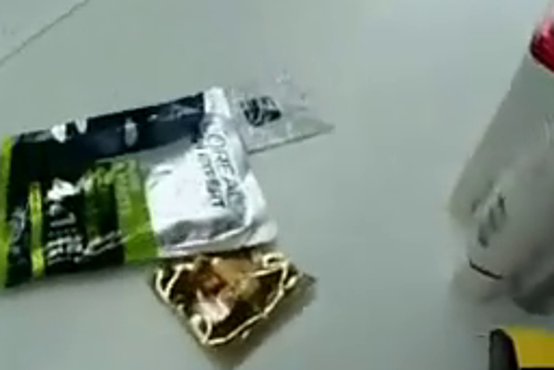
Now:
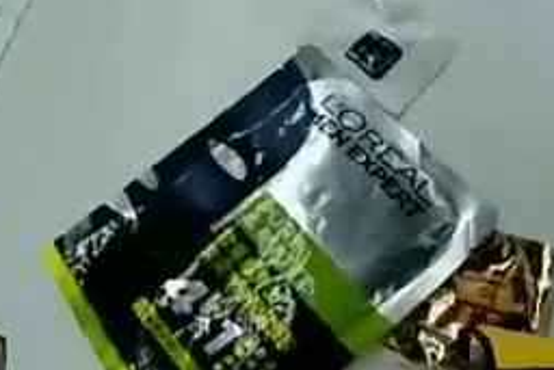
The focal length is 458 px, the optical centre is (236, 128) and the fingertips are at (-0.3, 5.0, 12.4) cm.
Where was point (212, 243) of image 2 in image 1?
[91, 169]
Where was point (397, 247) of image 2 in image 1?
[192, 220]
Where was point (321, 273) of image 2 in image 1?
[137, 212]
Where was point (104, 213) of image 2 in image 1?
[48, 132]
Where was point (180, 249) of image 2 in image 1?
[73, 165]
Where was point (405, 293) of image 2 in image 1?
[178, 247]
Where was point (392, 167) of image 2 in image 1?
[222, 175]
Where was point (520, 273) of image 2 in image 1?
[271, 279]
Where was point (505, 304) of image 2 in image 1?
[244, 291]
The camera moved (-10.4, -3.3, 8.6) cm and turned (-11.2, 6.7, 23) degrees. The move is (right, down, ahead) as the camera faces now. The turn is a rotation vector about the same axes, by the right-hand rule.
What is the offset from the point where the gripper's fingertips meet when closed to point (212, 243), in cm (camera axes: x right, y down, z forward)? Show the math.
Match in image 1: (91, 169)
Lens distortion: small
Corrected for the turn = (91, 169) rotated by (11.2, -6.7, -23) degrees = (44, 148)
Disparity in x = 44 - 212 = -168 px
Pixels from centre = 44 - 236 = -192 px
Depth = (focal length * move right - pixels from centre * move ahead) / disparity = (458 * (-10.4) - (-192) * 8.6) / (-168) = (-4763.2 - (-1651.2)) / (-168) = -3112 / (-168) = 18.5 cm
Right of the camera = (x - centre x) * depth / focal length = (212 - 236) * 18.5 / 458 = -1.0 cm
Down from the camera = (y - centre y) * depth / focal length = (243 - 128) * 18.5 / 458 = 4.6 cm
Offset = (right, down, depth) - fingertips = (-1.0, 4.6, 18.5) - (-0.3, 5.0, 12.4) = (-0.7, -0.4, 6.1) cm
Is that point where the fingertips would close? no
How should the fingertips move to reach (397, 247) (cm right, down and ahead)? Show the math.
Match in image 1: (192, 220)
Lens distortion: large, but it has little effect on this depth
Corrected for the turn = (192, 220) rotated by (11.2, -6.7, -23) degrees = (162, 152)
Disparity in x = 162 - 397 = -235 px
Pixels from centre = 162 - 236 = -74 px
Depth = (focal length * move right - pixels from centre * move ahead) / disparity = (458 * (-10.4) - (-74) * 8.6) / (-235) = (-4763.2 - (-636.4)) / (-235) = -4126.8 / (-235) = 17.6 cm
Right of the camera: about 6.6 cm
Down from the camera: about 4.9 cm
Offset = (right, down, depth) - fingertips = (6.6, 4.9, 17.6) - (-0.3, 5.0, 12.4) = (6.9, -0.1, 5.2) cm
Is that point where the fingertips would close? no
